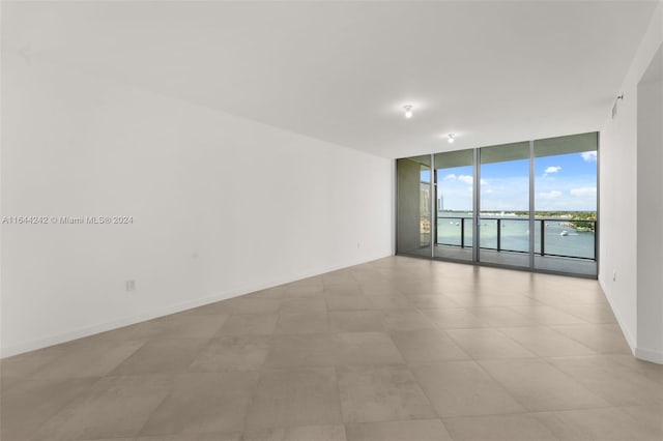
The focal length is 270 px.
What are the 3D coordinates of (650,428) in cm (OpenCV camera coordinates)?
(190, 124, 163)

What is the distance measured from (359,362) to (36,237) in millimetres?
3291

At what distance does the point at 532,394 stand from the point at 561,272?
4.81 metres

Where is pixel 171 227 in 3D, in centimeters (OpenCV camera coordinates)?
(-209, 9, 357)

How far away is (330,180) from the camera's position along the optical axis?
6.03 m

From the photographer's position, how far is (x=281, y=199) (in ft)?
16.2

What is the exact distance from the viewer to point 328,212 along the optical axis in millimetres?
5977

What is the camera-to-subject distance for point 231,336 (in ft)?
9.52

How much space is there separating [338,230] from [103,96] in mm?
4486

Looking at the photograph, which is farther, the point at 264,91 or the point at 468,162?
the point at 468,162

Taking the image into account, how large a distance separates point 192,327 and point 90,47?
9.58ft

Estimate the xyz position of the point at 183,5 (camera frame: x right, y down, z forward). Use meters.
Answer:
(-1.05, -1.53, 1.95)

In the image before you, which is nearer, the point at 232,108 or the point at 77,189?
the point at 77,189

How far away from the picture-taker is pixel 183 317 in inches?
136

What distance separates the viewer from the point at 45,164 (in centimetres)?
268

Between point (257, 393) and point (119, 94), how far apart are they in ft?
11.4

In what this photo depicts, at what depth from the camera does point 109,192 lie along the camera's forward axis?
3.07 m

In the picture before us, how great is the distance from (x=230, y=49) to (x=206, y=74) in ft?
2.11

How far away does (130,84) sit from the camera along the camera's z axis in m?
3.15

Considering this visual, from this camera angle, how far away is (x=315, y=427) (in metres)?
1.67

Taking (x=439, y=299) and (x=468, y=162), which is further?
(x=468, y=162)

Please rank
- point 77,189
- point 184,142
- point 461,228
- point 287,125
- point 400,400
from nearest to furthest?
point 400,400 → point 77,189 → point 184,142 → point 287,125 → point 461,228

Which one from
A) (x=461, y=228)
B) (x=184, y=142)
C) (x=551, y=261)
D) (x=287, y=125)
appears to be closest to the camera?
(x=184, y=142)
